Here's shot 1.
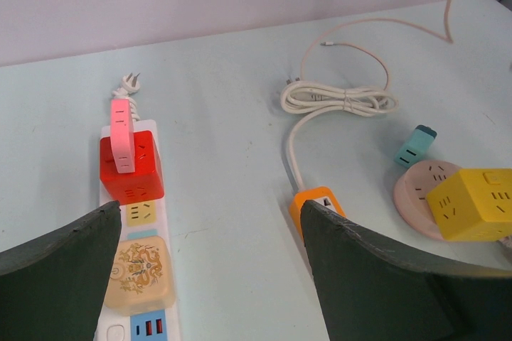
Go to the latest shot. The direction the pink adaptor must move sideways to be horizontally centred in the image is left.
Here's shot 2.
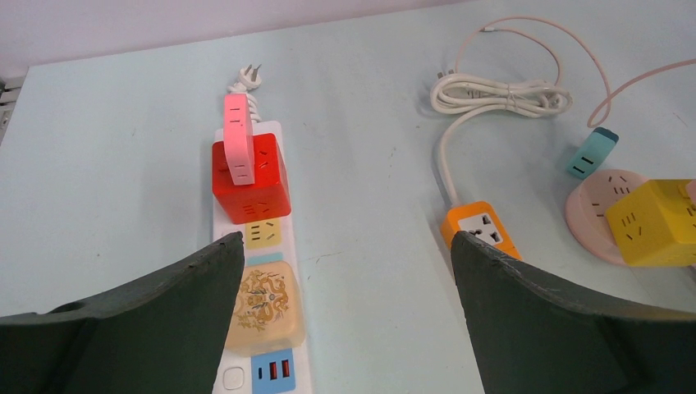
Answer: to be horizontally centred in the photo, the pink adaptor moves right.
